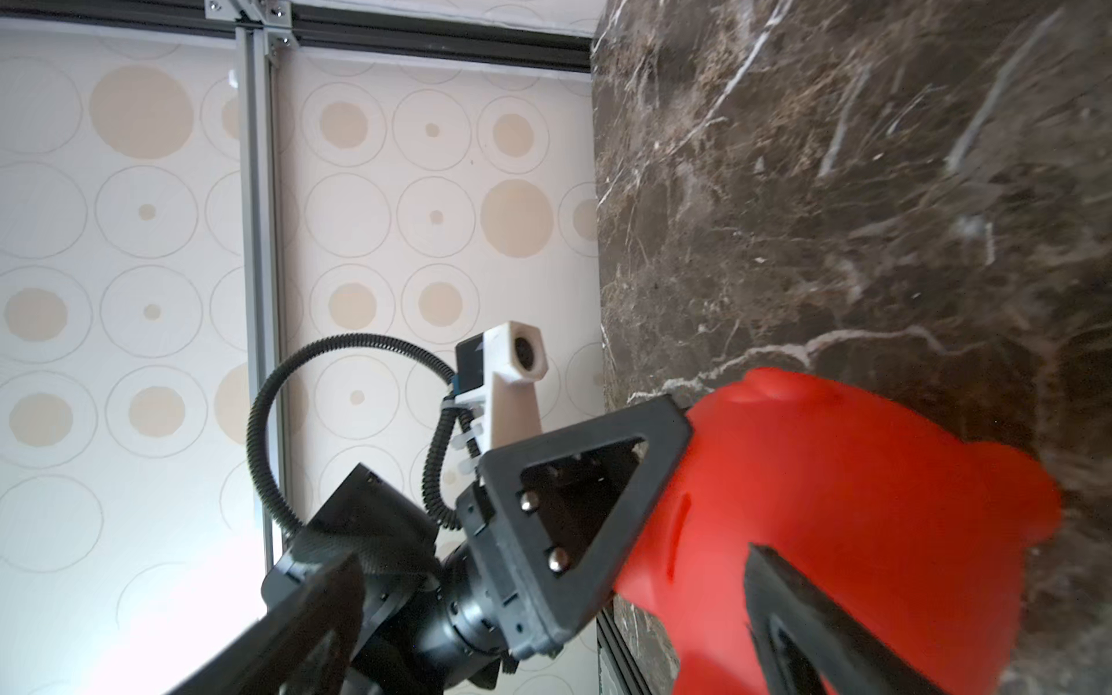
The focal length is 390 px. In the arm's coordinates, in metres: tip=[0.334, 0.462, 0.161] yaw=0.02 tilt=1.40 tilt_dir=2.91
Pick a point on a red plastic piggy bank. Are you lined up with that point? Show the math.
Red plastic piggy bank: pixel (905, 515)
Where the gripper would land if lowered straight down: (754, 541)
Offset right in the image ≈ 0.010 m
Offset up in the image ≈ 0.011 m
Image right, in the arm's axes = (cos(yaw), sin(yaw)) = (cos(0.02), sin(0.02)) = (1.000, 0.020)
Image up, in the arm's axes = (-sin(yaw), cos(yaw)) = (-0.020, 1.000)
Move = offset right · image right + offset up · image up = 0.010 · (1.000, 0.020) + 0.011 · (-0.020, 1.000) = (0.010, 0.011) m
Goal = tip + move = (0.334, 0.462) + (0.010, 0.011) = (0.344, 0.473) m
Distance to move = √(0.010² + 0.011²) = 0.015 m
Lined up (within 0.02 m)? 0.015 < 0.02, so yes
